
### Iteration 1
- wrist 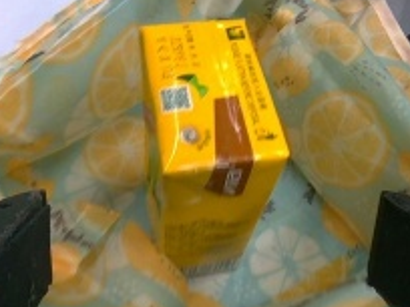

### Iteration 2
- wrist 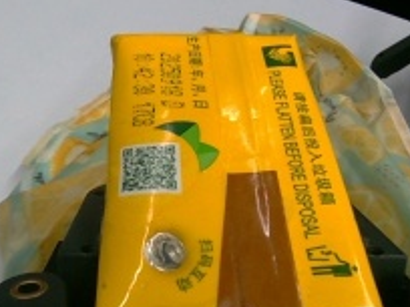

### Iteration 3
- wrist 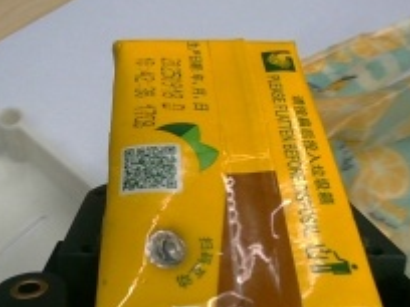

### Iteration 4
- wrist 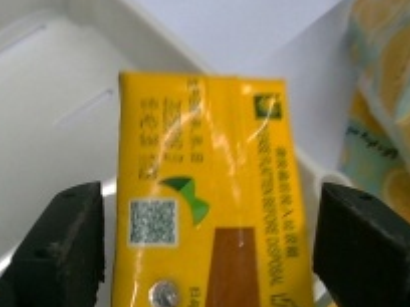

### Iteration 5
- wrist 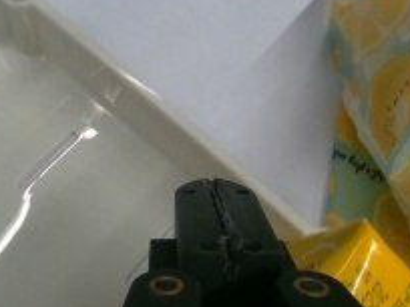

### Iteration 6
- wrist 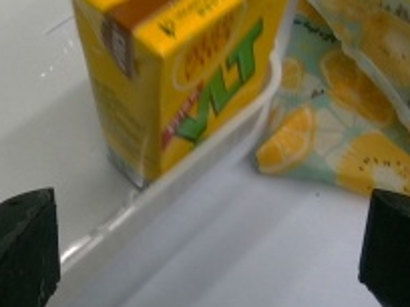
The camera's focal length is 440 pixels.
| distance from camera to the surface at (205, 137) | 19.0 centimeters |
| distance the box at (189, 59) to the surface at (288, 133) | 9.7 centimeters |
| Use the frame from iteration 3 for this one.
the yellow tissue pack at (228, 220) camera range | 7.2 centimeters |
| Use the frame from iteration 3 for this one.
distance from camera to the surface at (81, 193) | 25.8 centimeters |
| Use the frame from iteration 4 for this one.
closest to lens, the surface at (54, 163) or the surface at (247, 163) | The surface at (247, 163) |
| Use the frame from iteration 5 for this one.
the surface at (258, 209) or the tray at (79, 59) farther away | The tray at (79, 59) |
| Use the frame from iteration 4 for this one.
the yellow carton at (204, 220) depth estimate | 10.7 centimeters |
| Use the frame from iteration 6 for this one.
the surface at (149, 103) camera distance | 14.3 centimeters |
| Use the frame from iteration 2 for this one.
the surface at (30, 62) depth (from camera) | 35.5 centimeters |
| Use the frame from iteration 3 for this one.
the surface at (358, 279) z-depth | 6.8 centimeters |
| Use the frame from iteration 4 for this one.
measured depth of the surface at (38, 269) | 6.8 centimeters |
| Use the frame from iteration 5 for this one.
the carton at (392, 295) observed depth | 10.4 centimeters |
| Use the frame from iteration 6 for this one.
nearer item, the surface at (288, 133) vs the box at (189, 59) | The box at (189, 59) |
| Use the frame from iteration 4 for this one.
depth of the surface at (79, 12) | 23.8 centimeters |
